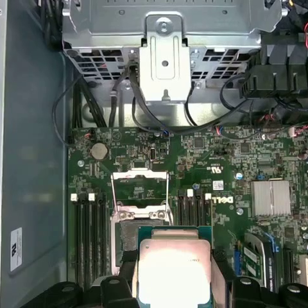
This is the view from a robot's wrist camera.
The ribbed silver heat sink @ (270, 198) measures 4.7 centimetres across.
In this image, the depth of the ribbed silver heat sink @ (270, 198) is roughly 30.5 centimetres.
